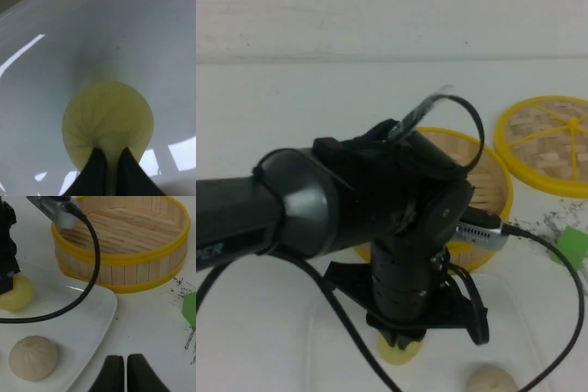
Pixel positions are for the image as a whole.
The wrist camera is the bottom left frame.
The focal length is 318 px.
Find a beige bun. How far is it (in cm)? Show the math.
Pixel: (33, 358)
Opposite edges: (8, 358), (58, 358)
Size in the image = 58 - 8 = 50 px
Physical size ≈ 5.5 cm
Distance = focal length × physical size / size in the image = 318 × 5.5 / 50 = 35.0 cm
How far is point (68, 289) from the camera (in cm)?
47.2
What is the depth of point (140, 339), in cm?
41.1
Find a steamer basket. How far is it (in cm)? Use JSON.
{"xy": [125, 234], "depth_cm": 55.0}
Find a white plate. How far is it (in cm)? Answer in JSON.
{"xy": [76, 318], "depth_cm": 43.6}
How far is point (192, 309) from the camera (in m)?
0.410
